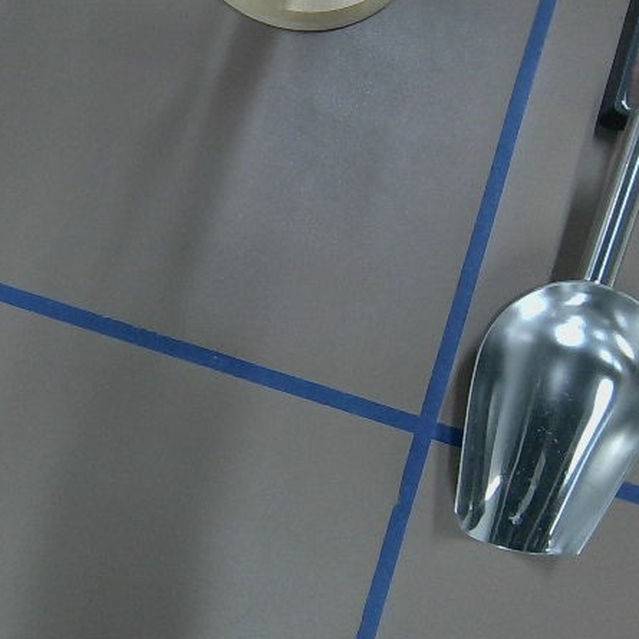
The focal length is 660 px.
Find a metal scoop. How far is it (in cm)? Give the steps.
Location: (572, 362)
Opposite edges: (534, 551), (624, 134)
Span in the image = √((624 - 534)² + (551 - 134)²) = 427 px
Physical span ≈ 21.9 cm
Distance = focal length · physical span / span in the image = 660 · 21.9 / 427 = 33.9 cm
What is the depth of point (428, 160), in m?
0.383
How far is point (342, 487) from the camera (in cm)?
36.0
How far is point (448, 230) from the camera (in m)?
0.378
